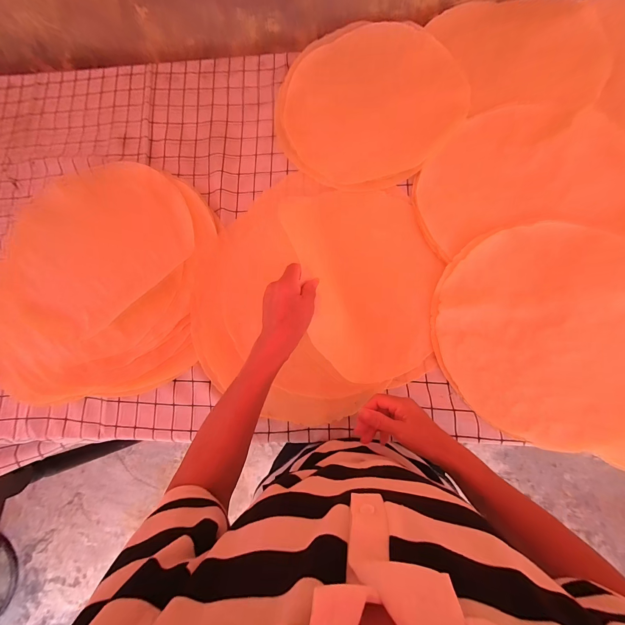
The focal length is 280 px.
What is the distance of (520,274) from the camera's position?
49.1cm

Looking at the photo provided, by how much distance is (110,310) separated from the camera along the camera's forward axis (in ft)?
1.690

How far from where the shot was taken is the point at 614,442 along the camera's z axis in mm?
431

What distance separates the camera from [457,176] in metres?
0.525

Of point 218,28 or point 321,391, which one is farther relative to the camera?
point 218,28

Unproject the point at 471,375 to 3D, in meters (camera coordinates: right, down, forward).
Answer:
(0.265, 0.105, 0.471)

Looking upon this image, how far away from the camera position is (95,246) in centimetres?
54.6

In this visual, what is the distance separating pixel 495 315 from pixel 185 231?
0.581m

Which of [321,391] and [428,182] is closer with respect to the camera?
[321,391]

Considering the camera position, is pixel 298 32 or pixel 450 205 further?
pixel 298 32

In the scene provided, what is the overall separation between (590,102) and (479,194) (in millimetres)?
244

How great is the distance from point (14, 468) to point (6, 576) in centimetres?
129.4

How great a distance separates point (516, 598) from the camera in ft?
0.555

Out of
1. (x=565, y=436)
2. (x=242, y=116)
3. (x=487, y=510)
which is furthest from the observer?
(x=242, y=116)

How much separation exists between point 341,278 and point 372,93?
0.396m

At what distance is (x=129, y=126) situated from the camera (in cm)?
61.2

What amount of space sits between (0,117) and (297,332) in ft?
2.859

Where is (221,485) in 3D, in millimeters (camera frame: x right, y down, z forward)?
(-109, 207, 338)

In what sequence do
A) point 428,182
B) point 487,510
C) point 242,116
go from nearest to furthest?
point 487,510, point 428,182, point 242,116

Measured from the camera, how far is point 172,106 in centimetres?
61.9

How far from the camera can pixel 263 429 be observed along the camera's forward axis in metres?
0.477

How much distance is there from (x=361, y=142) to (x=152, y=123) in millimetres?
453

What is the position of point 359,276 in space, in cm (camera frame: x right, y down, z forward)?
(8.3, -6.3, 49.9)
